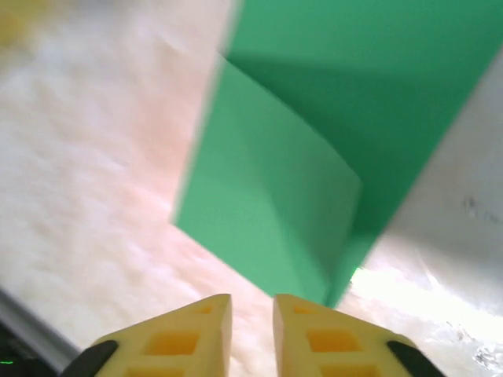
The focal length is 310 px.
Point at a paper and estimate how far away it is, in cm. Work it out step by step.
Position in the image: (275, 204)
Opposite edges: (247, 278), (295, 113)
Apparent span = sqrt((295 - 247)^2 + (278 - 113)^2) = 172 px
True span: about 8.2 cm
Depth = focal length * true span / apparent span = 310 * 8.2 / 172 = 14.8 cm
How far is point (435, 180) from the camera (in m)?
0.105
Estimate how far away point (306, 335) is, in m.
0.068
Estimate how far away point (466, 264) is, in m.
0.105
